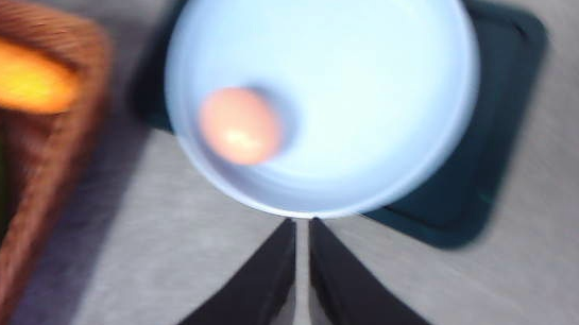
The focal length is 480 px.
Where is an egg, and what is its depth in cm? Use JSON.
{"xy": [240, 125], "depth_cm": 29.5}
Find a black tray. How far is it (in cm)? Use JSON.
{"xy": [447, 210], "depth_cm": 29.4}
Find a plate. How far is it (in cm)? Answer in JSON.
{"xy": [327, 19], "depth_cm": 33.8}
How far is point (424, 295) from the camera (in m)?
0.289
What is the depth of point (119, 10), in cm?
39.2
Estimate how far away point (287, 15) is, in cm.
34.4
